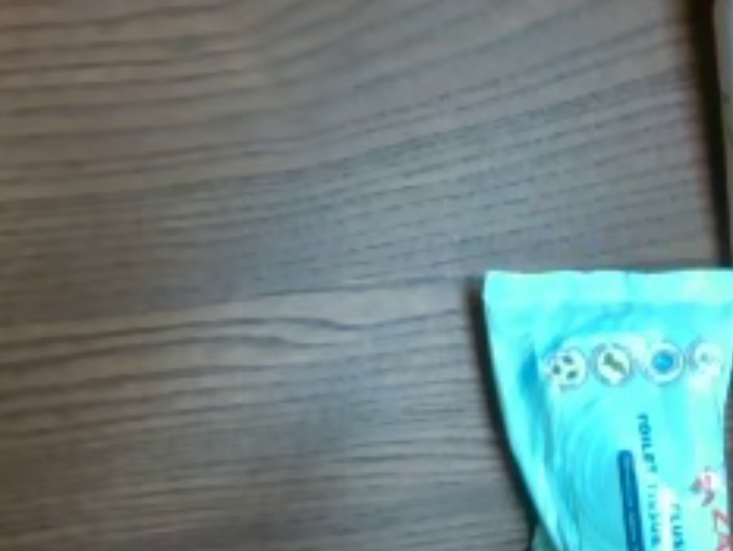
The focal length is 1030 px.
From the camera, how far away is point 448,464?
0.34 metres

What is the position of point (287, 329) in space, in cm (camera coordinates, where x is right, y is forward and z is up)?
(-2.6, 33.4, -1.8)

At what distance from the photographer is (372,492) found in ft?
1.09

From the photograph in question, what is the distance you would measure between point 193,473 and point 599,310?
0.461 ft

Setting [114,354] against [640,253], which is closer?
[114,354]

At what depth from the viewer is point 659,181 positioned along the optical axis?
0.36 metres

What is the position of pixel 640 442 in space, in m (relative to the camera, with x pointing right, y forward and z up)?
(0.085, 0.318, -0.052)

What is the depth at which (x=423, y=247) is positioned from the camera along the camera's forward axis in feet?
1.12

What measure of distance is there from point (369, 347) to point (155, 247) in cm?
7.7

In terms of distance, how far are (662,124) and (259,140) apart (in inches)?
5.45

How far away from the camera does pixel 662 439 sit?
0.32m

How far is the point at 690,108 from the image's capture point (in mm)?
360

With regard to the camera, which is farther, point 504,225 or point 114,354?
point 504,225

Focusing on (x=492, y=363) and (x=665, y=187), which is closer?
(x=492, y=363)

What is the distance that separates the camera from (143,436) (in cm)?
32.5

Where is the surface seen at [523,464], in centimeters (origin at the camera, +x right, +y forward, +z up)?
(5.0, 32.4, -6.0)

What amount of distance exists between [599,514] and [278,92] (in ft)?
0.56

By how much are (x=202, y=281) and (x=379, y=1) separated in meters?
0.11

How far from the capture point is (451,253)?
34.4cm

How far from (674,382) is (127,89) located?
0.20 meters

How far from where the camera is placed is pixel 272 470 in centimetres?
32.9
